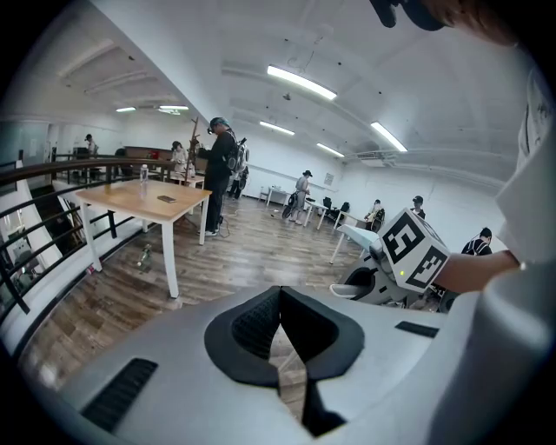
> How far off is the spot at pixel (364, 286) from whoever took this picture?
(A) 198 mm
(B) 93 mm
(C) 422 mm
(A) 198 mm
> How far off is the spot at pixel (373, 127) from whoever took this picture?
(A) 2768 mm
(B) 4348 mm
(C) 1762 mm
(A) 2768 mm
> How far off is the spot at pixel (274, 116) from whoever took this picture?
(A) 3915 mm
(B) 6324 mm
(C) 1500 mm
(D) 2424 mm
(A) 3915 mm
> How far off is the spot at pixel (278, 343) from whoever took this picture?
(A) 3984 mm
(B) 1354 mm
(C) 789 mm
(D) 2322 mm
(C) 789 mm
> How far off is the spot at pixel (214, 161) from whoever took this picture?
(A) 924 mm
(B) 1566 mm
(B) 1566 mm
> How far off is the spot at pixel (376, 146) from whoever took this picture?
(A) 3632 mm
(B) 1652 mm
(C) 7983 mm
(A) 3632 mm
